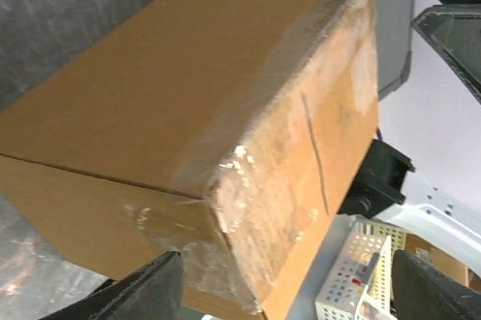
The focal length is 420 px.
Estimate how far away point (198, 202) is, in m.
0.147
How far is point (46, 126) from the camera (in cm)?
20.4
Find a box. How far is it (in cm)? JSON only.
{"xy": [185, 144], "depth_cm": 16.9}
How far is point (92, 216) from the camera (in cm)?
19.5
